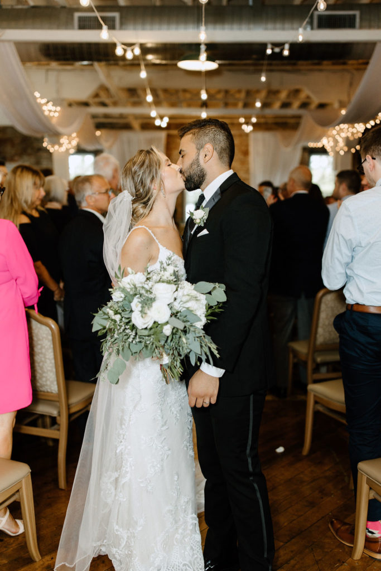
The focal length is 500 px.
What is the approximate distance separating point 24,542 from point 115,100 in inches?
418

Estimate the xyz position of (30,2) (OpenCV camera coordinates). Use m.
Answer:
(-2.05, -3.62, 6.34)

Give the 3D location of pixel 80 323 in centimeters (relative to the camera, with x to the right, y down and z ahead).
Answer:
(-75, 26, 337)

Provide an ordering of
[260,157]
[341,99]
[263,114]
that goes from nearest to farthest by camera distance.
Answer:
[341,99], [263,114], [260,157]

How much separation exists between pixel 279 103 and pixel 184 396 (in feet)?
36.5

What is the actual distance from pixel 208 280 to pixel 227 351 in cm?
30

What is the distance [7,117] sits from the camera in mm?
6035

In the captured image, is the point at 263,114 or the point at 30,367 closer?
the point at 30,367

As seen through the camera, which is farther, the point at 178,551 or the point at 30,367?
the point at 30,367

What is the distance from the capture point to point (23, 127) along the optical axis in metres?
6.40

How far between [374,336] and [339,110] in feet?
22.9

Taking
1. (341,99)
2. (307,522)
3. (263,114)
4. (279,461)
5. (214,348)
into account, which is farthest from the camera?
(263,114)

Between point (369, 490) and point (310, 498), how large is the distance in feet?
2.18

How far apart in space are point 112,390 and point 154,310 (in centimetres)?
62

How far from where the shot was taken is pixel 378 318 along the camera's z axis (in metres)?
2.16

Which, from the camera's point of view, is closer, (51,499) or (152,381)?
(152,381)

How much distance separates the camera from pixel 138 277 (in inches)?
71.2

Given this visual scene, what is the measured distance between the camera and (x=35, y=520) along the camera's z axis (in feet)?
8.05

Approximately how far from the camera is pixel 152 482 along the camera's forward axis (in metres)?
2.04

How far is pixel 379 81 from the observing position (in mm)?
5332

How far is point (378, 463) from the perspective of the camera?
2100 millimetres

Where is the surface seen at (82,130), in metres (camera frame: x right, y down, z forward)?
(-2.25, -3.23, 10.31)

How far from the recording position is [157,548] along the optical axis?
2.04 meters
